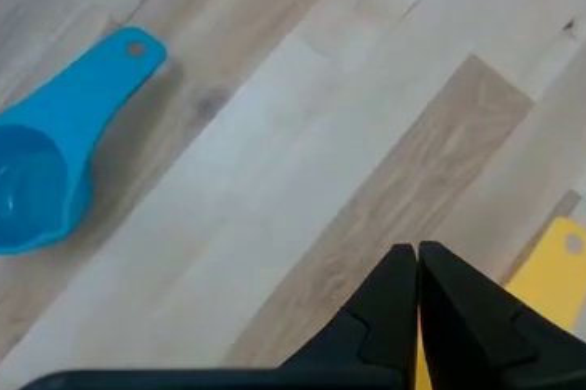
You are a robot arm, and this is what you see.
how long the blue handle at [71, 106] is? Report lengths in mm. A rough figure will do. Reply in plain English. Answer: It's about 70 millimetres long.
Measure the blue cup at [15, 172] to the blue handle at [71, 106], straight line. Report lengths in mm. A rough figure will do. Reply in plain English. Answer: Close to 53 millimetres.
